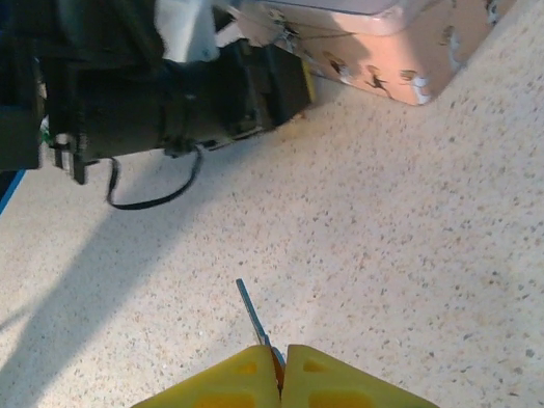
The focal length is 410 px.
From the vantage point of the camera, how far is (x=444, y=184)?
265 millimetres

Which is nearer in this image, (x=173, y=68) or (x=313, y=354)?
(x=313, y=354)

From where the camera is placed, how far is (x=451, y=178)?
265mm

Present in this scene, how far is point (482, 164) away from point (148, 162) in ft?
1.209

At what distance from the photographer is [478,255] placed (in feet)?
0.757

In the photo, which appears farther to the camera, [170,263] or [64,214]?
[64,214]

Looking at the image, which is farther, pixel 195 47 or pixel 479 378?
pixel 195 47

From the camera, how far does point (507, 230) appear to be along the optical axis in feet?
0.752

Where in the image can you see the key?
(251, 313)

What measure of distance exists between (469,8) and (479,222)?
15.3cm

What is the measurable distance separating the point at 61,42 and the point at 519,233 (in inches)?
10.43

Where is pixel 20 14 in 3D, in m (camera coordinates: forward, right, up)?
(0.195, -0.119, 0.090)

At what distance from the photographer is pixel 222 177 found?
399 mm

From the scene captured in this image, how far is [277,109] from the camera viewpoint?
0.304 meters

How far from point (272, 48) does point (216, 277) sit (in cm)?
18.4

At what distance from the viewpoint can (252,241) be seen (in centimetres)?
33.3

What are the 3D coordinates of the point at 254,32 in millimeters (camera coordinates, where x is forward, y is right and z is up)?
(374, -16, 156)

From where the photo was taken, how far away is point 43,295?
1.563 ft
